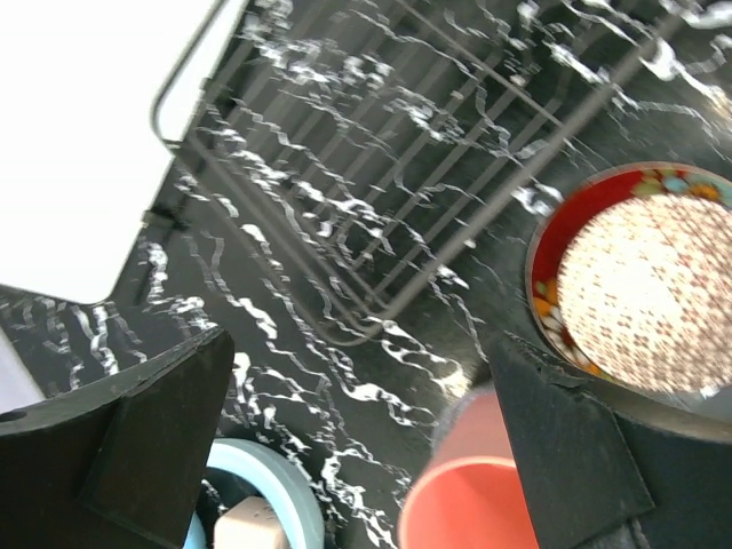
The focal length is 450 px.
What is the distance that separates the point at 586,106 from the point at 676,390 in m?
0.213

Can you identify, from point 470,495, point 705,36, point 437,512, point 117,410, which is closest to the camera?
point 117,410

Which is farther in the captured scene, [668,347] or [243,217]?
[243,217]

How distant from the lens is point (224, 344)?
0.463 ft

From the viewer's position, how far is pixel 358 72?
40.6 cm

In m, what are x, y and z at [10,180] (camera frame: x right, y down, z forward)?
(-0.322, -0.089, 0.398)

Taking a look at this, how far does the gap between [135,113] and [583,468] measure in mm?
469

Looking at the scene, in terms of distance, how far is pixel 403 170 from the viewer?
389 mm

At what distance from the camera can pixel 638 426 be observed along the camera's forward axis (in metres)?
0.071

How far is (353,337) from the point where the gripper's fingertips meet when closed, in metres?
0.253

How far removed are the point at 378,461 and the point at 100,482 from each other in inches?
13.53

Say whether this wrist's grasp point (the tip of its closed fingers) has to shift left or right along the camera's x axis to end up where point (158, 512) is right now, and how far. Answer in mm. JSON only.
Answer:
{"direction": "left", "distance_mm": 44}

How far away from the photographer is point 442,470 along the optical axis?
19.4cm

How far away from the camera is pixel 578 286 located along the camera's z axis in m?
0.274

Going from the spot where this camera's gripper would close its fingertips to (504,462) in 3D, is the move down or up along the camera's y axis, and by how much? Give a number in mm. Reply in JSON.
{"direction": "down", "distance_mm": 57}

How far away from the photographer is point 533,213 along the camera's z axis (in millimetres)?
350

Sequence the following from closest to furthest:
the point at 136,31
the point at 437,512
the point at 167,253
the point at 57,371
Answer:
the point at 437,512 < the point at 136,31 < the point at 167,253 < the point at 57,371

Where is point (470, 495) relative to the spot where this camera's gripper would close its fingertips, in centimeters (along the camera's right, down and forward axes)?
(6.0, 10.4, 10.3)

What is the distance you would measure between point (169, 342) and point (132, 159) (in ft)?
0.625

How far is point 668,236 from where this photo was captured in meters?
0.257

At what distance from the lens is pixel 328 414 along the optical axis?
1.334 ft

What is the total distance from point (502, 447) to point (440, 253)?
202mm

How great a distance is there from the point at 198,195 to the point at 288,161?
0.111 meters

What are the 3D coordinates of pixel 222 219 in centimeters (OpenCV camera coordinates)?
(-14.8, -6.1, 45.4)

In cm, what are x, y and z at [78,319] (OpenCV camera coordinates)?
(-34.3, 4.8, 52.3)

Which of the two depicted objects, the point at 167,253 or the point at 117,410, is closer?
the point at 117,410

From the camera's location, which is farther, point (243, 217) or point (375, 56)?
point (243, 217)
